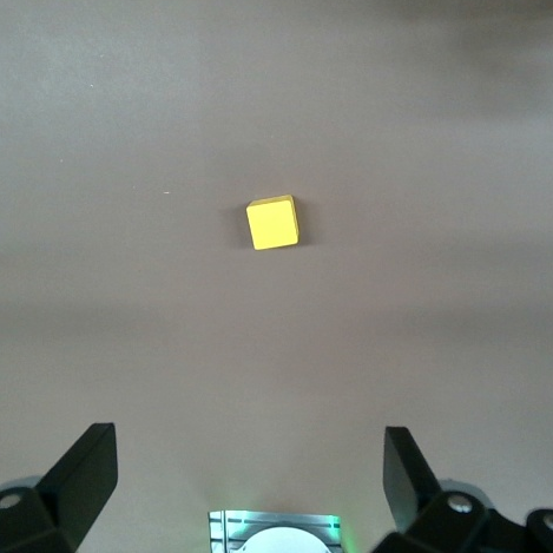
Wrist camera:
Question: Wider than 10 centimetres? I mean the yellow block at x=272, y=219.
Answer: Nope

Question: In this picture, how far from the camera is the yellow block at x=272, y=219? Use centimeters. Leave out the unit.
Answer: 50.5

